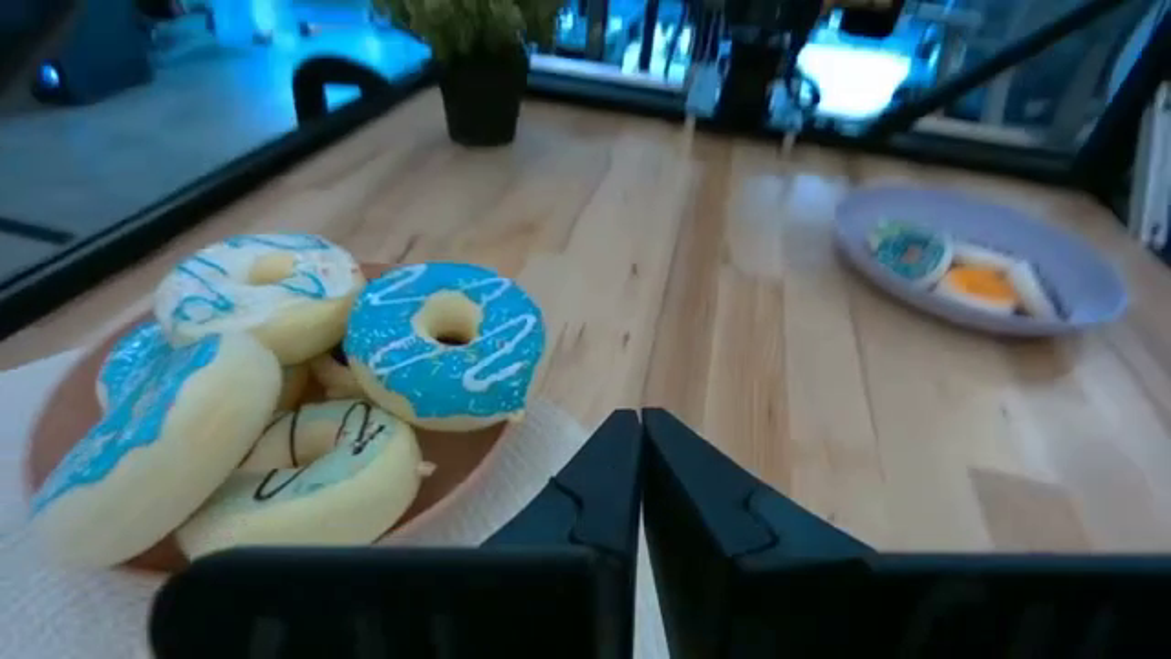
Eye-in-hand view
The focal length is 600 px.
The nearer to the camera, of the blue-iced donut at (445, 335) and the blue donut at (128, 431), is the blue donut.
